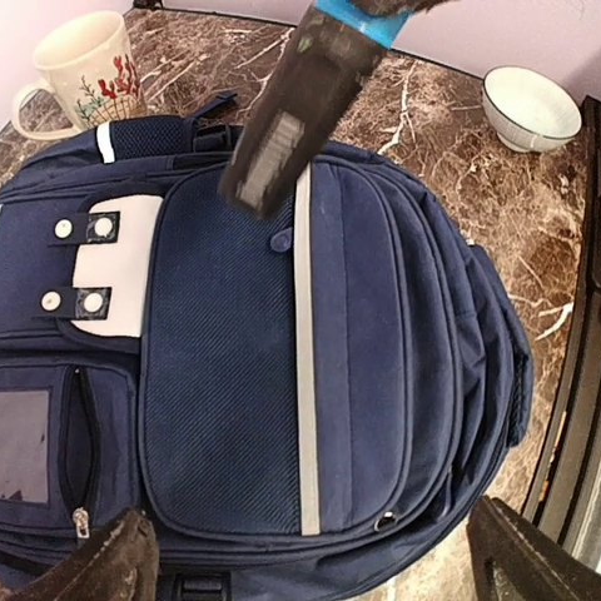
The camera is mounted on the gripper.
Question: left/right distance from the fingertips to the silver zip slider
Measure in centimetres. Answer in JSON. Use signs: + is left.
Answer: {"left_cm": 14}

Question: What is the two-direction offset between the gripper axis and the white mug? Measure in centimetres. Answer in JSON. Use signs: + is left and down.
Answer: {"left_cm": 19, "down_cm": -16}

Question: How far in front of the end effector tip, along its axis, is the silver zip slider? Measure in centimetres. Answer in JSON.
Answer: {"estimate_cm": 8}

